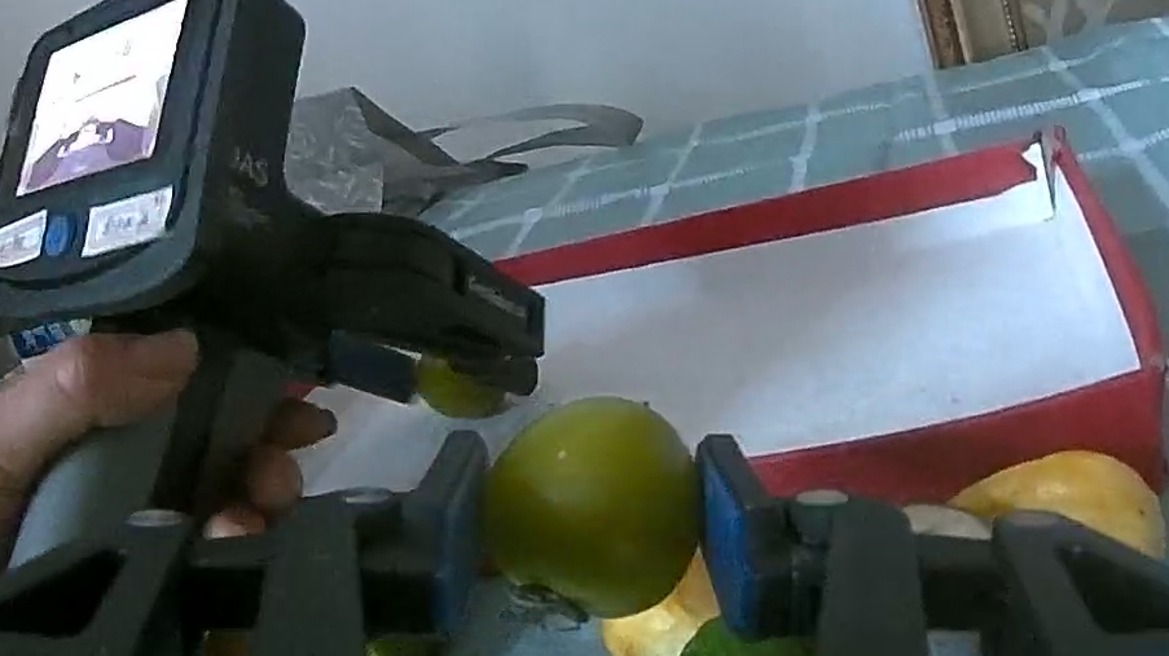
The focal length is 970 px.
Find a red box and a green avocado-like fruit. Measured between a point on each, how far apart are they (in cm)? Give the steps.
Red box: pixel (901, 335), depth ≈ 31.7 cm
Green avocado-like fruit: pixel (592, 510), depth ≈ 12.2 cm
Difference in the image plane ≈ 10.6 cm
Depth difference = 31.7 − 12.2 = 19.5 cm
Distance = √(difference in the image plane² + depth difference²) = √(10.6² + 19.5²) = 22.2 cm
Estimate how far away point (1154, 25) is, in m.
0.606
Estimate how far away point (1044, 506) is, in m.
0.169
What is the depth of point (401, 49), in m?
0.979
